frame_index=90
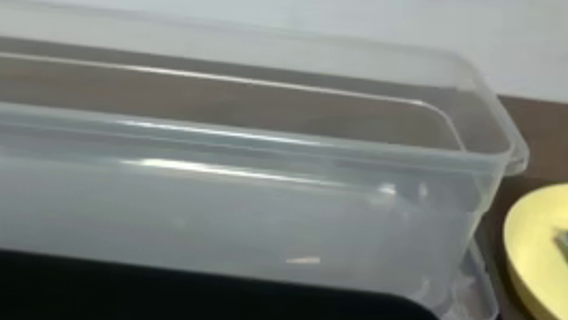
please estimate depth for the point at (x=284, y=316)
31.2 cm

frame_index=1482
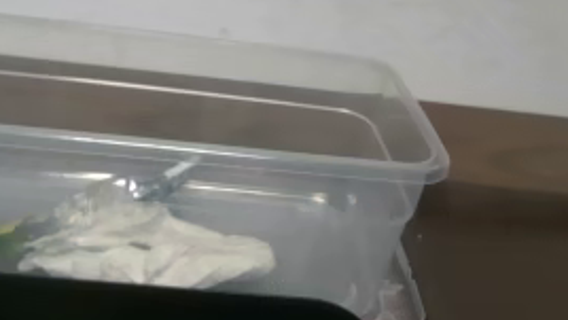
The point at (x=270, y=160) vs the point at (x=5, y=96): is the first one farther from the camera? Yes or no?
no

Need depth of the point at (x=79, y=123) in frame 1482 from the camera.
42.3 cm

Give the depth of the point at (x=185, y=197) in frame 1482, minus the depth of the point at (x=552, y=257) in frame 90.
-11.1 cm

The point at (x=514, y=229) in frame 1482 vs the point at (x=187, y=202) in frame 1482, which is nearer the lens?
the point at (x=187, y=202) in frame 1482

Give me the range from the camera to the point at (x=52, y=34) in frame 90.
40.5 cm

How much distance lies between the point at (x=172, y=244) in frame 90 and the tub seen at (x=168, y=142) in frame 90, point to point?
6.6 cm

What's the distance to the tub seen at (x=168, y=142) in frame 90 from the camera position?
28.7 cm

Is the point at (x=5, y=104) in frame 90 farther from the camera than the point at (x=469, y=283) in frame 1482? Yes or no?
no

